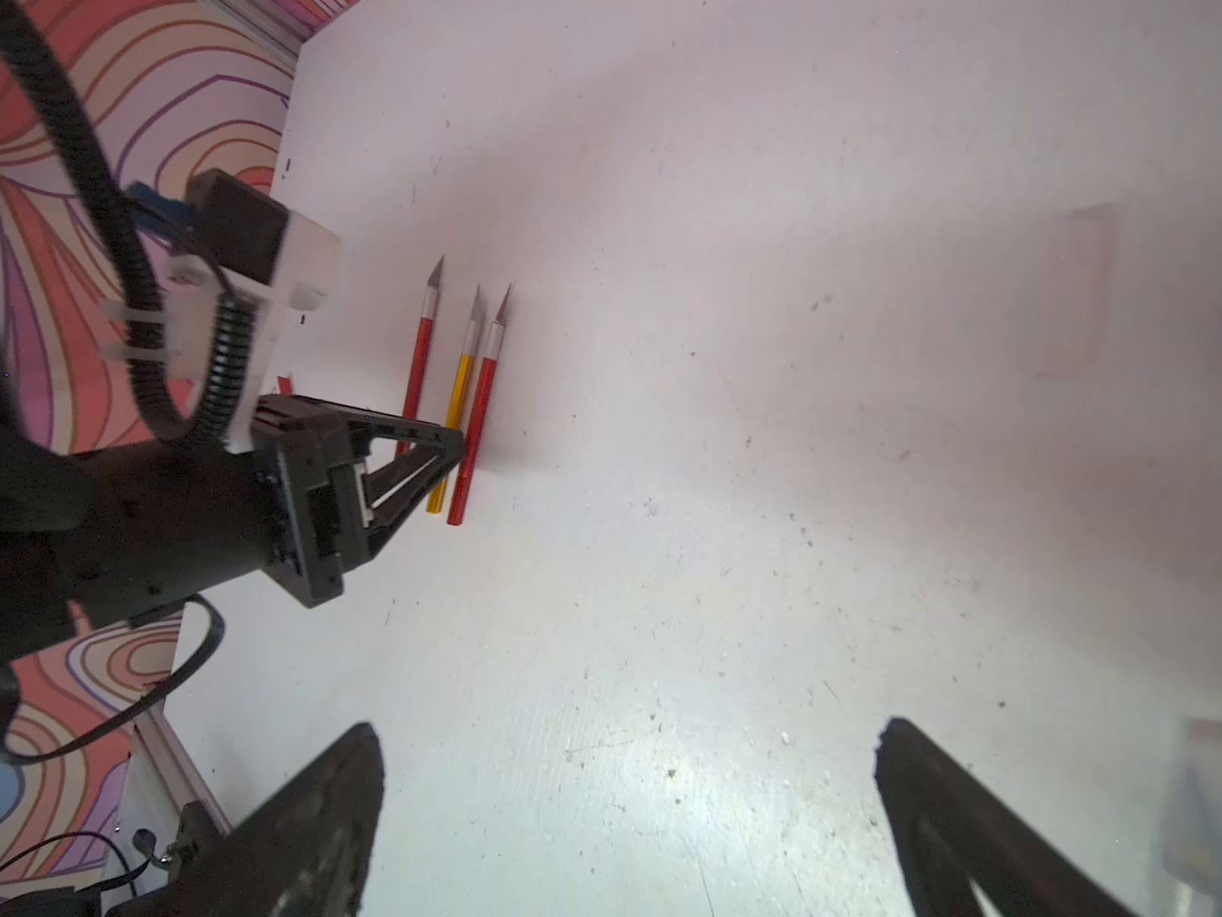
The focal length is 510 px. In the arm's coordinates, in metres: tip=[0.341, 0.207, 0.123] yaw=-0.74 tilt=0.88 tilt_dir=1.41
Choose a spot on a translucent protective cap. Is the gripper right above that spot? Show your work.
Translucent protective cap: pixel (1212, 795)
Spot straight below the gripper: (808, 672)
Offset right in the picture ≈ 0.100 m
Offset up in the picture ≈ -0.019 m
Picture right, in the arm's axes = (cos(yaw), sin(yaw)) = (cos(-0.74), sin(-0.74)) = (0.738, -0.674)
Picture up, in the arm's axes = (-sin(yaw), cos(yaw)) = (0.674, 0.738)
Move = offset right * picture right + offset up * picture up = 0.100 * (0.738, -0.674) + (-0.019) * (0.674, 0.738) = (0.061, -0.081) m
New position = tip + move = (0.341, 0.207) + (0.061, -0.081) = (0.402, 0.126) m
Length of the move = sqrt(0.061^2 + (-0.081)^2) = 0.101 m
Lined up (within 0.02 m)? 0.101 >= 0.02, so no
